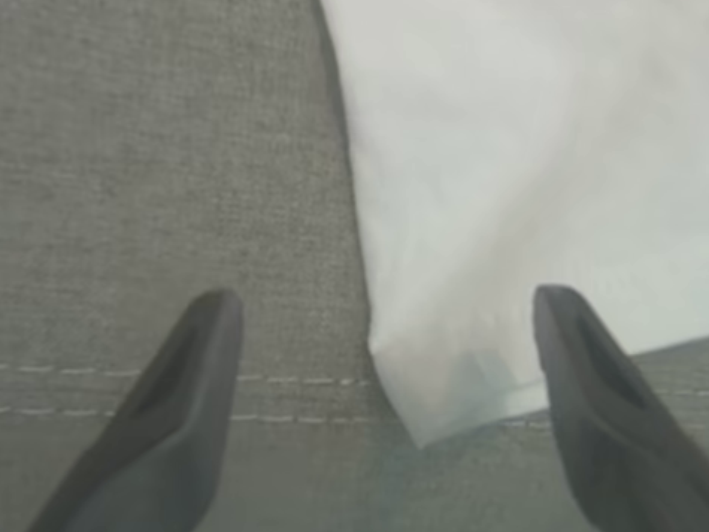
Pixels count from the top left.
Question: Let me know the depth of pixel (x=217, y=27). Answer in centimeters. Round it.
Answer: 13 centimeters

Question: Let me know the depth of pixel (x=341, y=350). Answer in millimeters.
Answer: 129 millimeters

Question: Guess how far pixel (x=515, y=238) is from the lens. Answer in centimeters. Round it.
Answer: 13 centimeters

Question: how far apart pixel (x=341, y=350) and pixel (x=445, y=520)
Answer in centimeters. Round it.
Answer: 4 centimeters

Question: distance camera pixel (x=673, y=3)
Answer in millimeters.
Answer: 146 millimeters

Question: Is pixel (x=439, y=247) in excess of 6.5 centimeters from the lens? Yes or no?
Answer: yes

